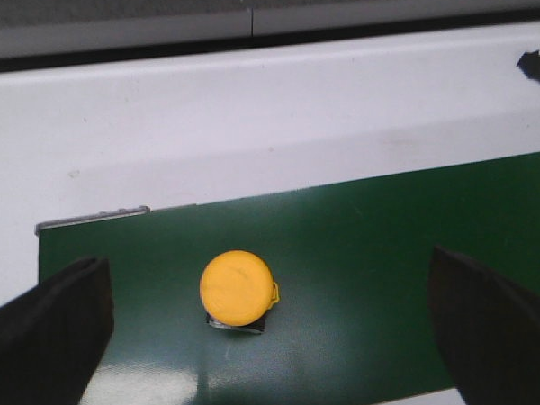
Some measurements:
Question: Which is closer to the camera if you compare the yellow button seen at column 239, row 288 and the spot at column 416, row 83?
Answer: The yellow button seen at column 239, row 288

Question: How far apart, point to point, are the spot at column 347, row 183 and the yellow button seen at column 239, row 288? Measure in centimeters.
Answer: Approximately 13.5 centimeters

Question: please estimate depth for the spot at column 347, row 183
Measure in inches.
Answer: Approximately 13.1 inches

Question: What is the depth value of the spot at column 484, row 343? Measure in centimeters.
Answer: Approximately 8.3 centimeters

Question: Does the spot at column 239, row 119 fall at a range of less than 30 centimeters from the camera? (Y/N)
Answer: N

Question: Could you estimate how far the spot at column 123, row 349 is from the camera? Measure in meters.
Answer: Approximately 0.286 meters

